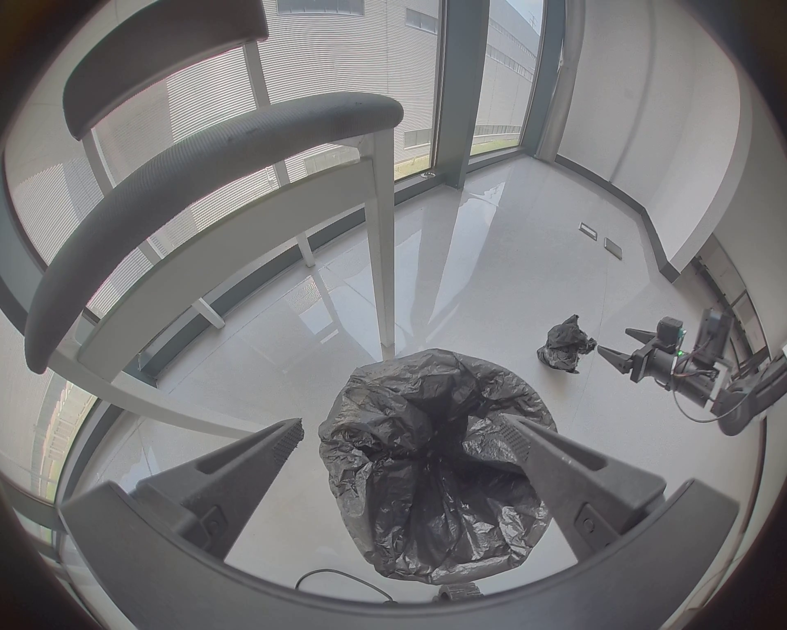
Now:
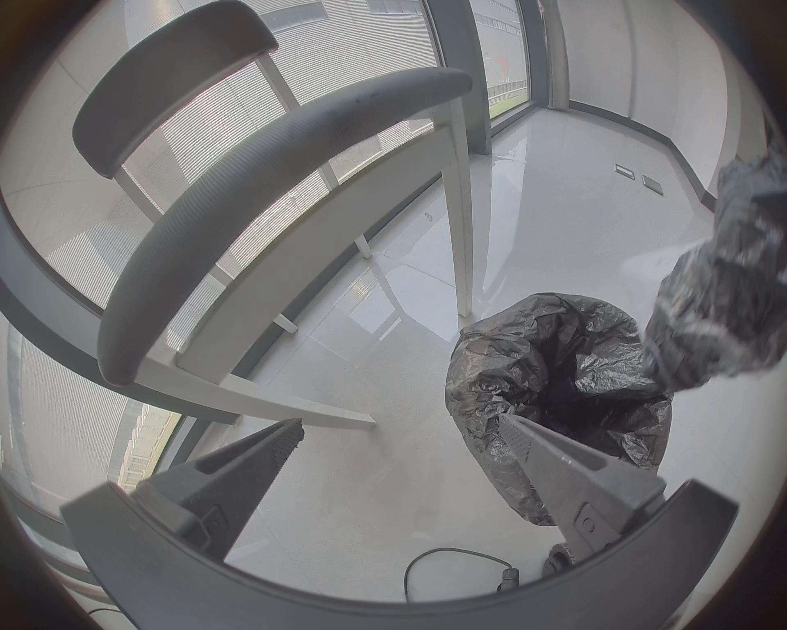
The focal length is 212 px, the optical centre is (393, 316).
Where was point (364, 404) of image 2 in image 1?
[271, 416]
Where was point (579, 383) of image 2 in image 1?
[466, 444]
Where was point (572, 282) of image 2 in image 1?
[504, 331]
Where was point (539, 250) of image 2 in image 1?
[479, 294]
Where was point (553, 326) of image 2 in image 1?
[445, 385]
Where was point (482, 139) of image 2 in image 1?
[456, 173]
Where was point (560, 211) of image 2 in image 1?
[512, 258]
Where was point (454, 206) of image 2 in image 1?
[374, 241]
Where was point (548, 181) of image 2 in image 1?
[509, 226]
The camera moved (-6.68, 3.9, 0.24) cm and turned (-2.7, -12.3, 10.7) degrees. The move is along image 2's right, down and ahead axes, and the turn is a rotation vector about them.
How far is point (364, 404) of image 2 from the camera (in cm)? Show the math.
Match in image 1: (271, 416)
Lens distortion: too large to triangulate
Depth by eye ≈ 44.9 cm
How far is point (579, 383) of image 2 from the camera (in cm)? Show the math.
Match in image 1: (466, 444)
Lens distortion: too large to triangulate
Depth by eye ≈ 19.7 cm
